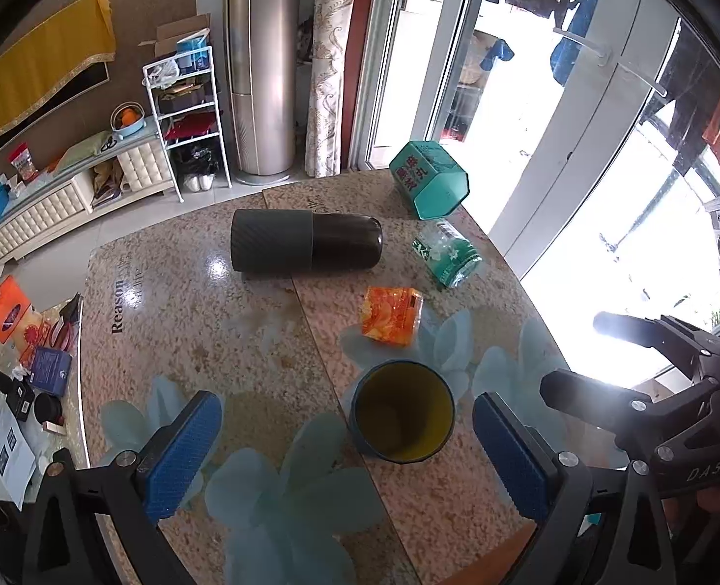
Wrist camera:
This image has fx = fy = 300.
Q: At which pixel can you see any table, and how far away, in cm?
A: (186,295), 34.3 cm
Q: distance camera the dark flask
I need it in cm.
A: 32.8 cm
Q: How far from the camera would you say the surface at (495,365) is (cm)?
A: 34.9 cm
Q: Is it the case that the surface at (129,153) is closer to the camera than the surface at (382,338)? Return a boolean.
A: False
